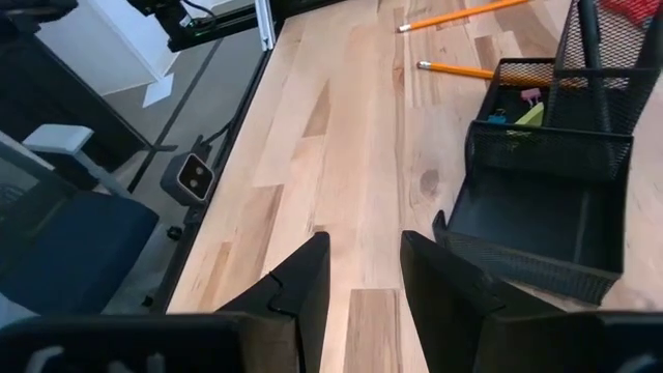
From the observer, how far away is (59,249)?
3.559 ft

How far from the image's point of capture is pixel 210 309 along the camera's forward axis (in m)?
0.304

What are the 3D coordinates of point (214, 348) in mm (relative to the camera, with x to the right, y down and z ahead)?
(-13, 17, 34)

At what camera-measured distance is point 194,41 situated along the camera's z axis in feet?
2.372

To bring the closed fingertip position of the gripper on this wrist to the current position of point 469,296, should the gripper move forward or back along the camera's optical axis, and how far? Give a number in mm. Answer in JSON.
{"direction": "back", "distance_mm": 45}

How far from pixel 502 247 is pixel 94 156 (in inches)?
94.46

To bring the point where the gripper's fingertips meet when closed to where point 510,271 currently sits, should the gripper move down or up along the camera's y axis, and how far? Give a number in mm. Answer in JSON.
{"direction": "down", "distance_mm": 40}

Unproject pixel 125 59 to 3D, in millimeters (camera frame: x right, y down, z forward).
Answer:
(-1700, -1022, 2662)

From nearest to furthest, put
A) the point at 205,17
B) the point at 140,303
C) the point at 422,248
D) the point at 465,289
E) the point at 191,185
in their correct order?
the point at 465,289
the point at 422,248
the point at 191,185
the point at 205,17
the point at 140,303

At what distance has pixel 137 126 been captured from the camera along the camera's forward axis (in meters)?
2.453

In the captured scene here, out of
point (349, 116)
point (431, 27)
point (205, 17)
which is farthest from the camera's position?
point (205, 17)

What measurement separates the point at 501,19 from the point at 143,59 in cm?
296.6

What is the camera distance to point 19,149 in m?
1.140

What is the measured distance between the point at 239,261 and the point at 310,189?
0.101 metres

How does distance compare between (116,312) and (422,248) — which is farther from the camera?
(116,312)

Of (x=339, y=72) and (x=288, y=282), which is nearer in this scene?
(x=288, y=282)

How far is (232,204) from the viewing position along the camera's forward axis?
379 mm

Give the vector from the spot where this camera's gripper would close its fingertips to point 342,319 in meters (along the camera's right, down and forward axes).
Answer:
(-0.007, 0.084, 0.151)

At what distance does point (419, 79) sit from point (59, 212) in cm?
140.1

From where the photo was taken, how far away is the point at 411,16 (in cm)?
50.5

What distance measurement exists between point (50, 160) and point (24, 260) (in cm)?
41.1

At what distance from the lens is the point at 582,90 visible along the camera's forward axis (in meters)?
0.213

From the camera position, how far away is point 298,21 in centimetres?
62.6

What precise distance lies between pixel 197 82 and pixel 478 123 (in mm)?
2728

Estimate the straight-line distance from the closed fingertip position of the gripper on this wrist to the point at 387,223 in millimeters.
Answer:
194

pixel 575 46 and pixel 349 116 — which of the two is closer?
pixel 575 46

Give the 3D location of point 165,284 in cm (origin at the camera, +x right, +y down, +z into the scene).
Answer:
(-17.5, 9.8, 33.8)
